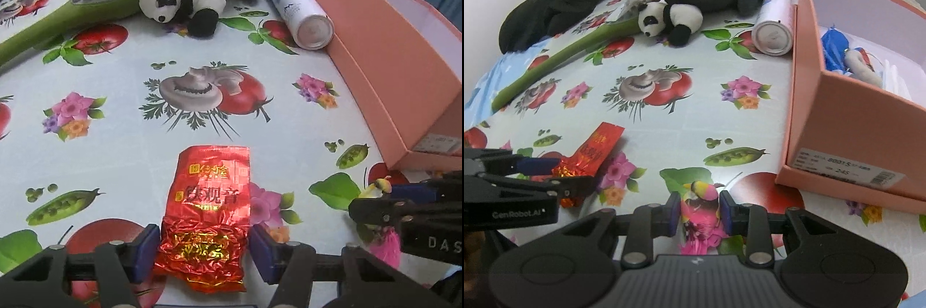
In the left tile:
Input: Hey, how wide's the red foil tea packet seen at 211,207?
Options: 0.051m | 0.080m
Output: 0.051m
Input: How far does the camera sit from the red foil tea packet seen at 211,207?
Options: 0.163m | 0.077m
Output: 0.163m
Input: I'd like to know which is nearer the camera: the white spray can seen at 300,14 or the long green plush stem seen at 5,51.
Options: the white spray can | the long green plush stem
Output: the long green plush stem
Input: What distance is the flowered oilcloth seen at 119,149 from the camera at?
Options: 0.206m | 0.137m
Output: 0.206m
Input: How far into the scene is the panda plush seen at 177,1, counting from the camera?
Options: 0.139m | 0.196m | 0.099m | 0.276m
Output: 0.276m
